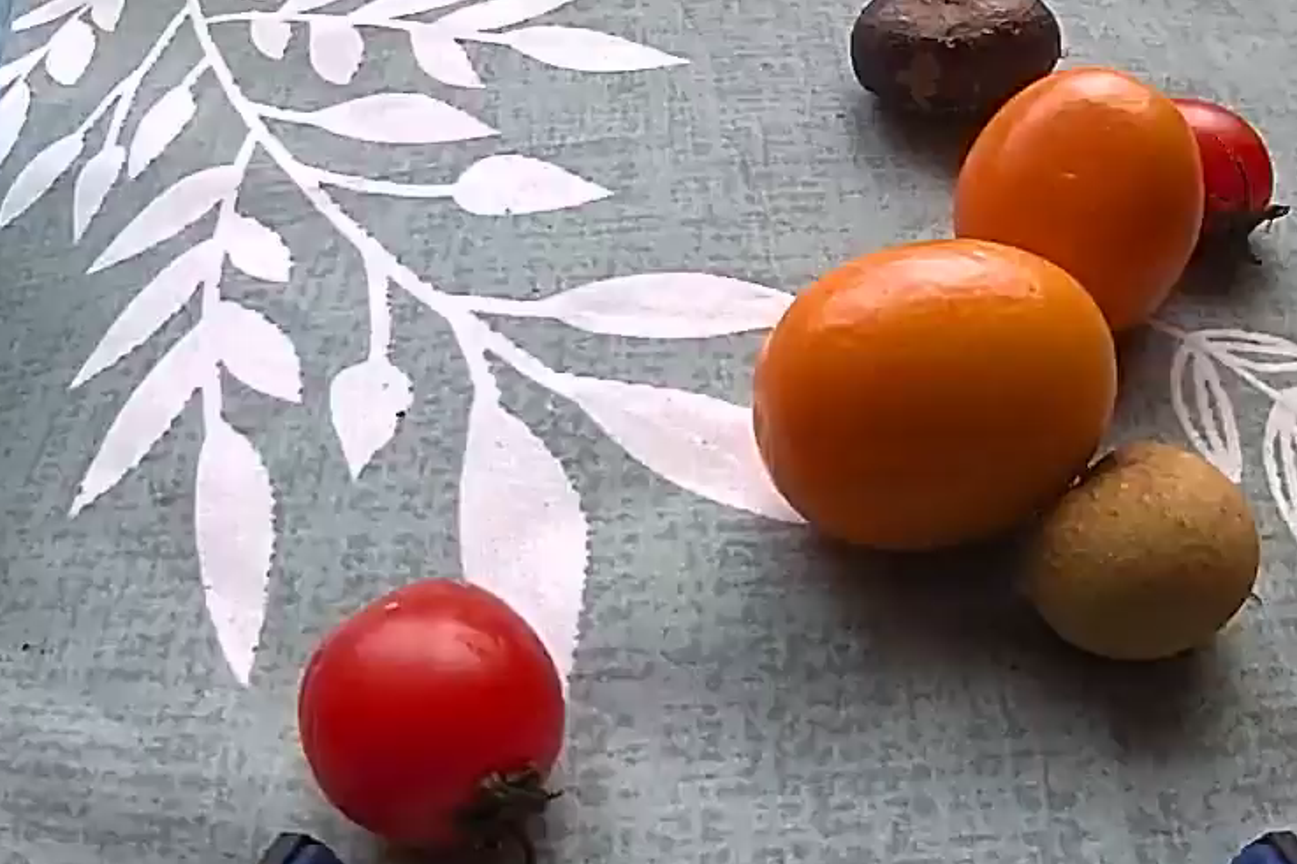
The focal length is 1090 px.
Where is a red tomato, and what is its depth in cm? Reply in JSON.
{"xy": [433, 701], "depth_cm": 10.2}
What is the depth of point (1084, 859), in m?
0.113
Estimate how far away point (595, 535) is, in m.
0.140
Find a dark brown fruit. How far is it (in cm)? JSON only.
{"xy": [942, 50], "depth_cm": 17.8}
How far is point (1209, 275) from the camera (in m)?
0.171
